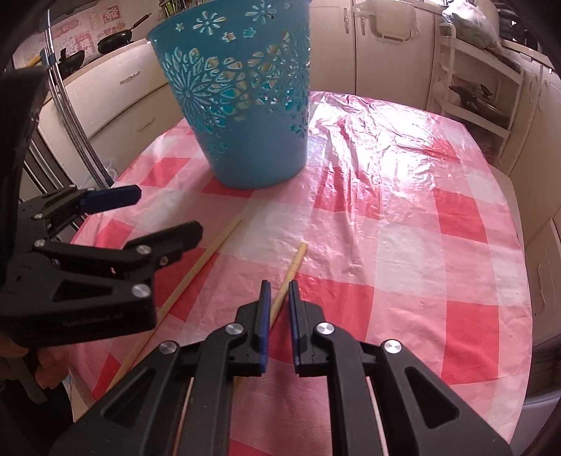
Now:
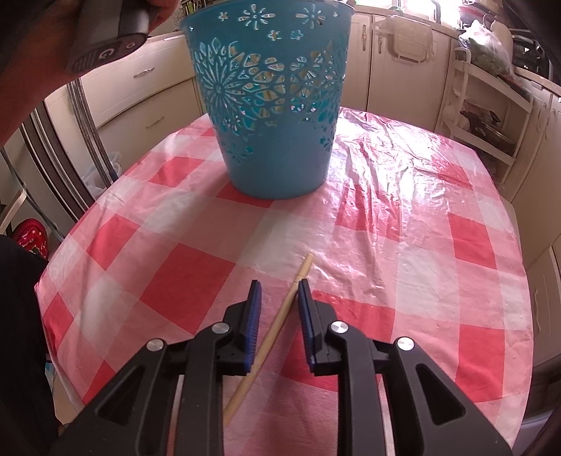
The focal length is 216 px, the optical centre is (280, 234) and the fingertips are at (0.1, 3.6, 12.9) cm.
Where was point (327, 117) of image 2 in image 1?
[295, 105]
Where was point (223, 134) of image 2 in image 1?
[199, 133]
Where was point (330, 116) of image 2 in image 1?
[297, 103]
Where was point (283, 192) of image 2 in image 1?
[263, 181]
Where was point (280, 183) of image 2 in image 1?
[258, 173]
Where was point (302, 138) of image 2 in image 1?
[273, 128]
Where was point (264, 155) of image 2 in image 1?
[238, 149]
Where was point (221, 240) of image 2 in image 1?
[207, 233]
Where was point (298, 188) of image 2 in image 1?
[277, 176]
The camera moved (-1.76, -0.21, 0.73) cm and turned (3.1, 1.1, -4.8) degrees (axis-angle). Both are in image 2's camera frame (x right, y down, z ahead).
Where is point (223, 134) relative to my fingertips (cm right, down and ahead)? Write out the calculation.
Same point in image 1: (199, 133)
Lens distortion: too large to triangulate
Estimated depth ≈ 14.5 cm
Right of the camera ≈ -4.2 cm
Down from the camera ≈ -7.5 cm
From the fingertips = (right, down, depth) − fingertips = (-4.2, -7.5, 14.5) − (0.1, 3.6, 12.9) = (-4.3, -11.1, 1.6) cm
Would the fingertips close on that exact spot? no
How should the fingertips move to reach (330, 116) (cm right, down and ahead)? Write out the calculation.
Same point in image 1: (297, 103)
Lens distortion: significant, but it mostly cancels in the depth
Corrected for the turn = (297, 103) rotated by (-3.1, -1.1, 4.8) degrees = (302, 120)
Parallax in x = 302 − 330 = -28 px
Pixels from centre = 302 − 280 = 22 px
Depth = (focal length × move right − pixels from centre × move ahead) / parallax = (216 × (-1.76) − 22 × 0.73) / (-28) = (-380.16 − 16.06) / (-28) = -396.22 / (-28) = 14.2 cm
Right of the camera ≈ 3.7 cm
Down from the camera ≈ -9.0 cm
From the fingertips = (right, down, depth) − fingertips = (3.7, -9.0, 14.2) − (0.1, 3.6, 12.9) = (3.6, -12.6, 1.3) cm
Would the fingertips close on that exact spot? no
